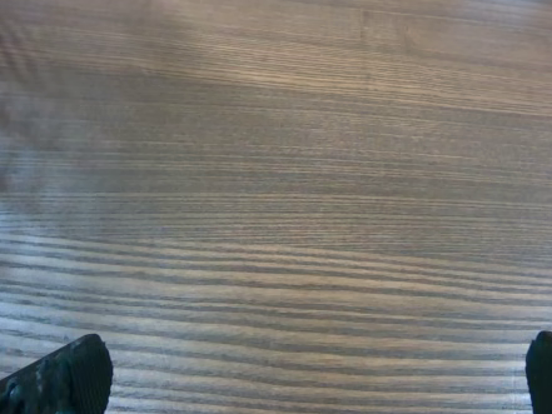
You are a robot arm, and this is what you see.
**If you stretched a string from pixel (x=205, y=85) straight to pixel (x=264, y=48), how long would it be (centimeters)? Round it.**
Approx. 6 cm.

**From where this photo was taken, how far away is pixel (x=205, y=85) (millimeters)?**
Approx. 276 mm.

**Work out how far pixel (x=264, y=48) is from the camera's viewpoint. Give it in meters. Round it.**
Approx. 0.30 m.

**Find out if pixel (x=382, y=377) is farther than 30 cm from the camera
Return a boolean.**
False

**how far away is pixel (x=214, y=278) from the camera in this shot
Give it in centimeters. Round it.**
Approx. 21 cm.

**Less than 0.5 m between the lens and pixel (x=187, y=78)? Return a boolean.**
True

